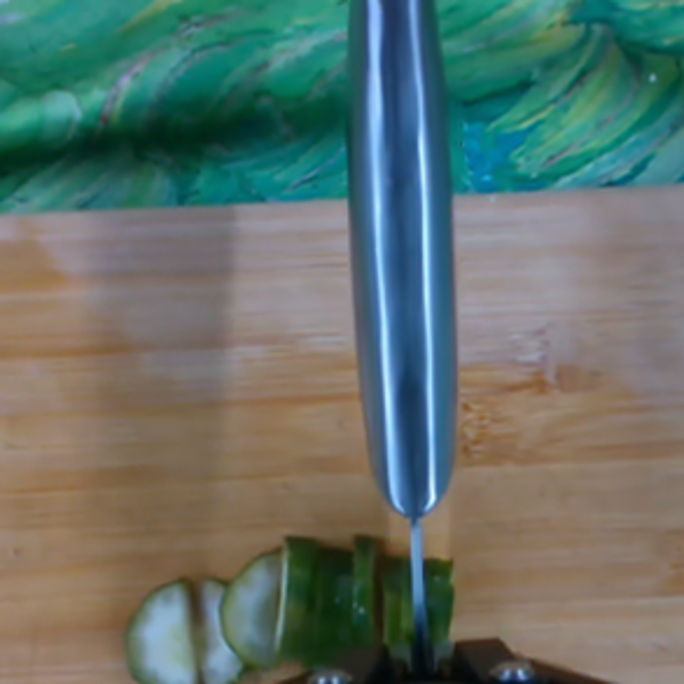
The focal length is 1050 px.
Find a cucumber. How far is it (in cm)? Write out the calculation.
Location: (159, 629)
Edge pixels: (126, 645), (195, 640)
Apparent size = sqrt((195 - 126)^2 + (645 - 640)^2) = 69 px
Actual size: about 2.0 cm
Depth = focal length * actual size / apparent size = 1050 * 2.0 / 69 = 30.4 cm
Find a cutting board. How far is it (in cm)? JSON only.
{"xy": [73, 400], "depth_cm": 30.1}
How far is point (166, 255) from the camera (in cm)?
30.0
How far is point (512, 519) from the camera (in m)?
0.30
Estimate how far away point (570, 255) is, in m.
0.30
